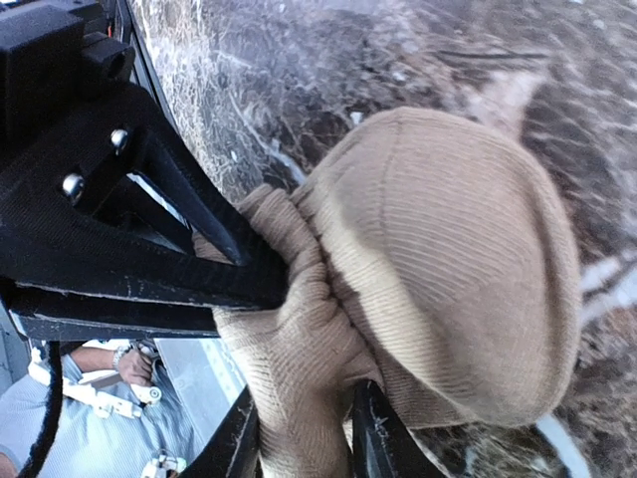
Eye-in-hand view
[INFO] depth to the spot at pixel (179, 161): 3.5 inches
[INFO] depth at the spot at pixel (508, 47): 1.8 inches
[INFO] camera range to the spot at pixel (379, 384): 3.2 inches
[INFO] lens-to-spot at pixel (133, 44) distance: 10.2 inches
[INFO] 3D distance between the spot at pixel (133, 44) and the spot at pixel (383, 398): 13.6 inches
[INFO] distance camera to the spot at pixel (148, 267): 2.8 inches
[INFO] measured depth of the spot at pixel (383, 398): 3.1 inches
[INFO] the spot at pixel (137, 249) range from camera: 2.7 inches
